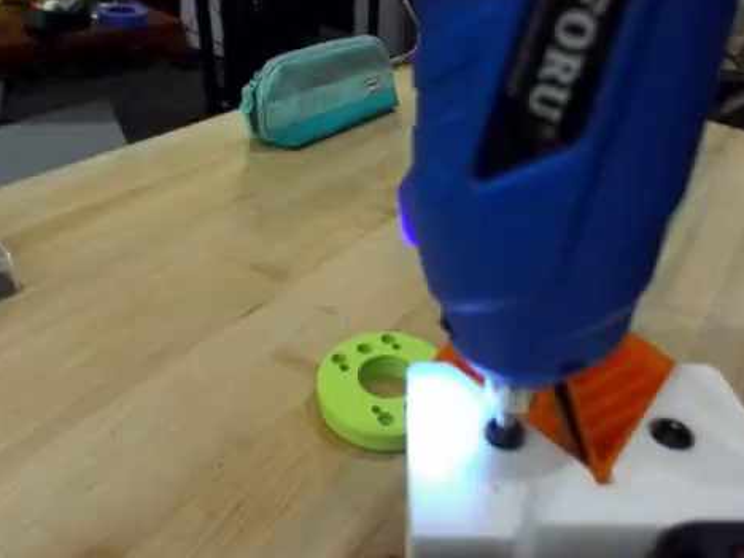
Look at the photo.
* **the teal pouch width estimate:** 9 centimeters.
